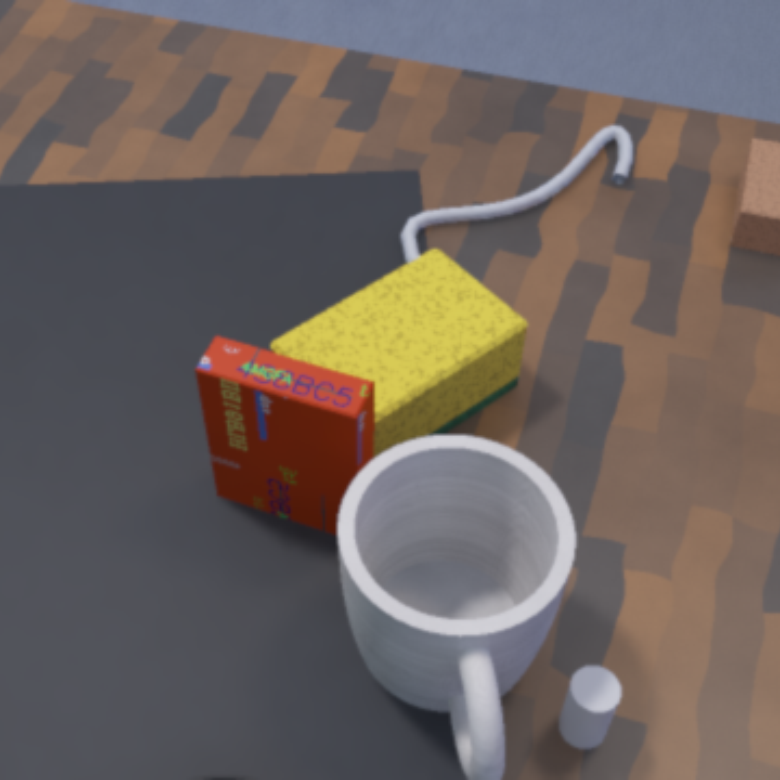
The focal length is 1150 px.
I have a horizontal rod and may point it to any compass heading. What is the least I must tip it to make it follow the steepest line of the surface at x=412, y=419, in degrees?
90
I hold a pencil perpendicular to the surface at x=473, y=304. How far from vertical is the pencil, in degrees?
0
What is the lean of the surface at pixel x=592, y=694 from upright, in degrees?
89
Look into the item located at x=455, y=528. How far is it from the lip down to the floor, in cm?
6.3
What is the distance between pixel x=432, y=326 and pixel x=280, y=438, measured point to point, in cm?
8.5
